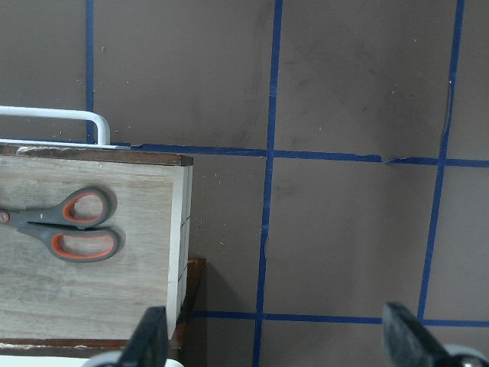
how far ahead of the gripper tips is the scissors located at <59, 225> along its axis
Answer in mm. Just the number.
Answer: 206
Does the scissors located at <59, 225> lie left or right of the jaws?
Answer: left
